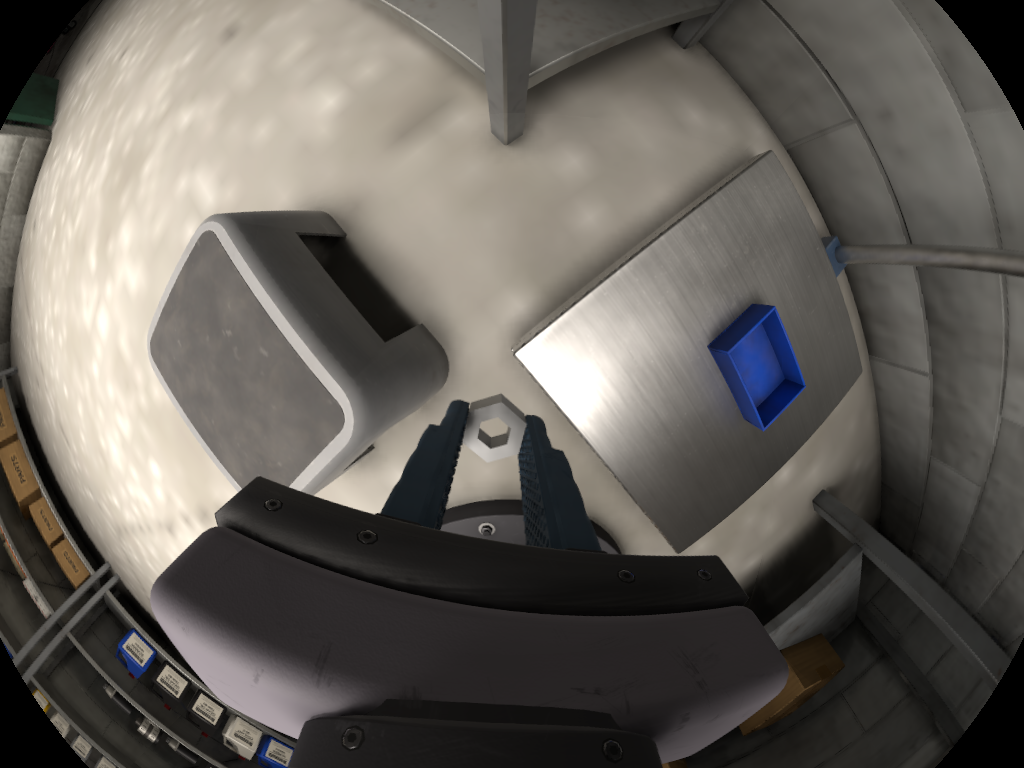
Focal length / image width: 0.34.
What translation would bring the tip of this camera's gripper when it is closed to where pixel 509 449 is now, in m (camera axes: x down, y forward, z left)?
(0.012, -0.011, -0.009)

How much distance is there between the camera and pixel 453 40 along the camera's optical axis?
24.1cm

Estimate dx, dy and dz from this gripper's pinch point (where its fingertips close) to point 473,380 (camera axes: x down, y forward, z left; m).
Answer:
(-0.031, 0.288, 0.045)

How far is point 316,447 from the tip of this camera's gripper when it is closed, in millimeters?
189

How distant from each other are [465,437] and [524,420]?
0.04m

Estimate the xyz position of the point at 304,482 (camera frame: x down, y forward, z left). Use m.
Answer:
(0.098, 0.292, 0.207)

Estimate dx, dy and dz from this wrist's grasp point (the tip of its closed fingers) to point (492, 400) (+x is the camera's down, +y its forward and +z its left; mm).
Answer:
(-16, -11, 0)

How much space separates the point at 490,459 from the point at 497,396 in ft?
0.12

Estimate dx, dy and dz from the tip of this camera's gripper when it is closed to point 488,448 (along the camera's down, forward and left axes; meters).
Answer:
(0.011, -0.012, 0.003)

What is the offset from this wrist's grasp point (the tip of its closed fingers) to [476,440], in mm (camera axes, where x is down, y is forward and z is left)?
(7, -13, 9)

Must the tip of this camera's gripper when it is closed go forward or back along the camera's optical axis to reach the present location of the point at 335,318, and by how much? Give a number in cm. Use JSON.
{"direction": "forward", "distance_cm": 9.8}

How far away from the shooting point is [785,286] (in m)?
0.38

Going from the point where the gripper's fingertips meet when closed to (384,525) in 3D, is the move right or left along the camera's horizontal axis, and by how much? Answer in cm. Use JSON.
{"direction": "left", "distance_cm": 1.8}

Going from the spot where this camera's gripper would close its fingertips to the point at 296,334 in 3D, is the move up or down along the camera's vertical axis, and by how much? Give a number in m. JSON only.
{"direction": "up", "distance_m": 0.068}

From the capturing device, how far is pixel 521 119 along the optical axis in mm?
349

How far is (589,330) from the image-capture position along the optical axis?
39.8cm

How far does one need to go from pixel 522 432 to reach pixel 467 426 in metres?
0.03

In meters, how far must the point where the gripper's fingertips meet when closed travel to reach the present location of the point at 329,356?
0.17

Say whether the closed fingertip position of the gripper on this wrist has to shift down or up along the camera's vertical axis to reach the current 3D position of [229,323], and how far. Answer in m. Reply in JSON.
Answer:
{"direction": "up", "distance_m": 0.084}

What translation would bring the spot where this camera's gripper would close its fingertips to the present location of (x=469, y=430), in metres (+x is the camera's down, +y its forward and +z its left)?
(0.001, -0.015, 0.013)
